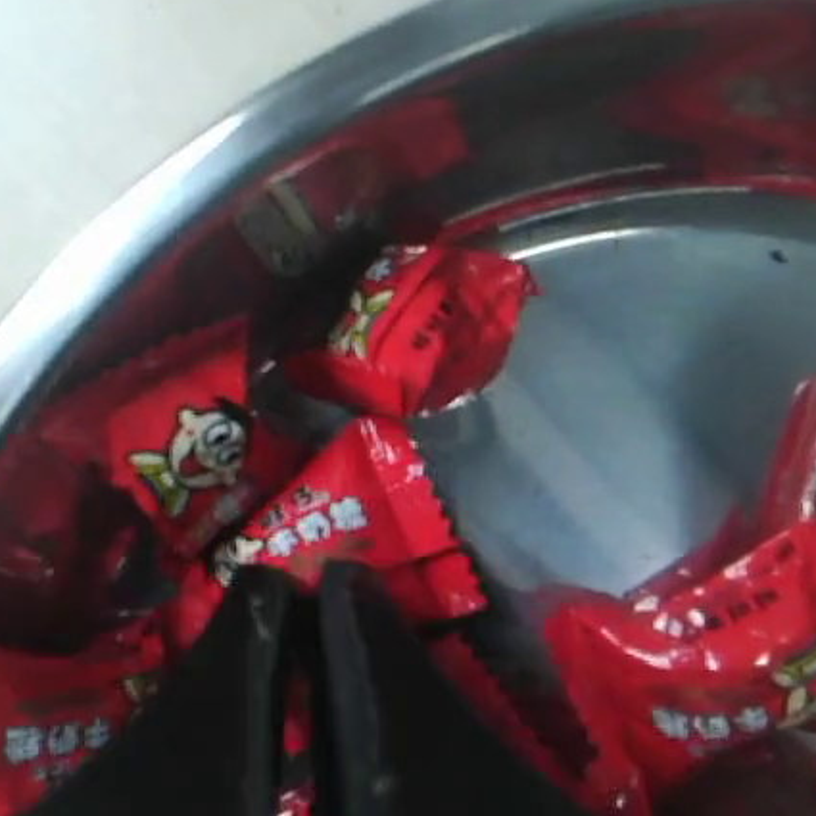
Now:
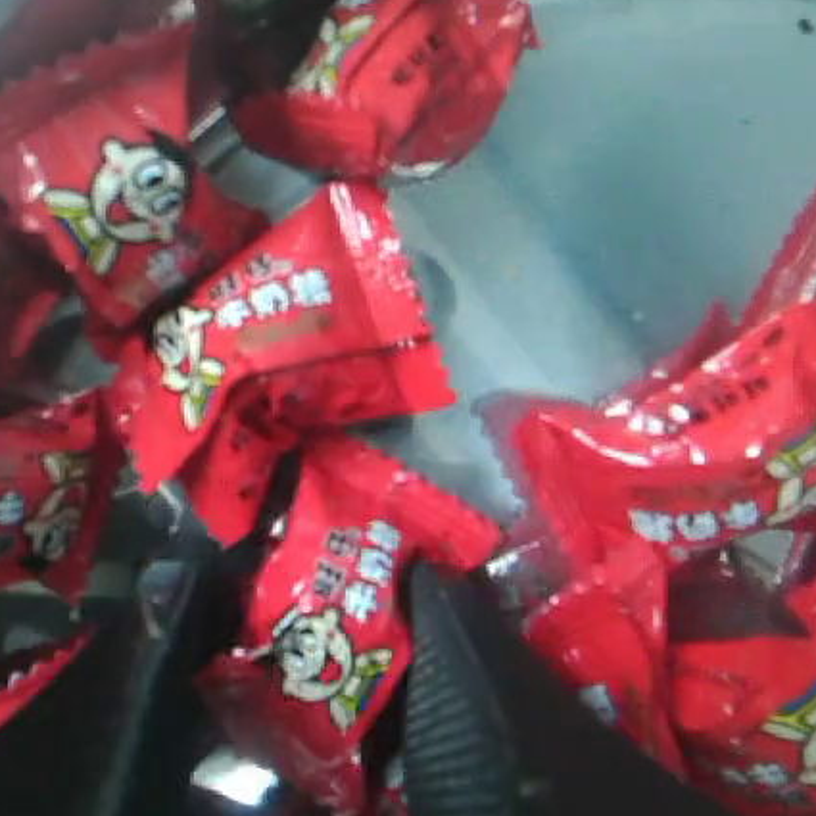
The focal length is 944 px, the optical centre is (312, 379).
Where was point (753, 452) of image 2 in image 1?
[762, 661]
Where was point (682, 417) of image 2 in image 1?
[699, 622]
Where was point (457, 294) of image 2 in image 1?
[488, 506]
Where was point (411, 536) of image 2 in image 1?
hidden
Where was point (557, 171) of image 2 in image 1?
[569, 394]
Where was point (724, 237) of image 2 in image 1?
[725, 445]
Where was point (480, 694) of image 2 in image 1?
on the gripper
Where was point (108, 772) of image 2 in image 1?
on the gripper
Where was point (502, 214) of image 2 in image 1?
[522, 433]
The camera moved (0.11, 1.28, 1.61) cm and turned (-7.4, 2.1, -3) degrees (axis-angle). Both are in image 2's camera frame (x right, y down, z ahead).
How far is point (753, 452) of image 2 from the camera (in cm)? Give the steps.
In image 1: (762, 661)
Lens distortion: small
With the camera's turn undone = (762, 661) rotated by (7.4, -2.1, 3) degrees = (696, 550)
Shift in y = 550 − 452 = 98 px
Pixels from centre = 550 − 379 = 171 px
Depth = (focal length × move down − pixels from centre × move ahead) / shift = (944 × 1.28 − 171 × 1.61) / 98 = (1208.32 − 275.31) / 98 = 933.01 / 98 = 9.5 cm
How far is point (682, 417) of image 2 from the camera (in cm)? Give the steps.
In image 1: (699, 622)
Lens distortion: small
With the camera's turn undone = (699, 622) rotated by (7.4, -2.1, 3) degrees = (640, 511)
Shift in y = 511 − 417 = 94 px
Pixels from centre = 511 − 379 = 132 px
Depth = (focal length × move down − pixels from centre × move ahead) / shift = (944 × 1.28 − 132 × 1.61) / 94 = (1208.32 − 212.52) / 94 = 995.8 / 94 = 10.6 cm
